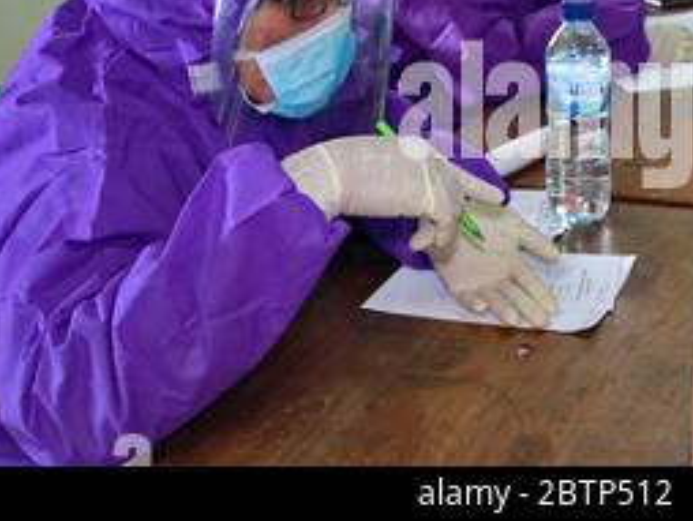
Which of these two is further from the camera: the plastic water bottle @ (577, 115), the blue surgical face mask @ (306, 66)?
plastic water bottle
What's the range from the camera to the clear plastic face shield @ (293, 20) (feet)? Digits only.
5.4
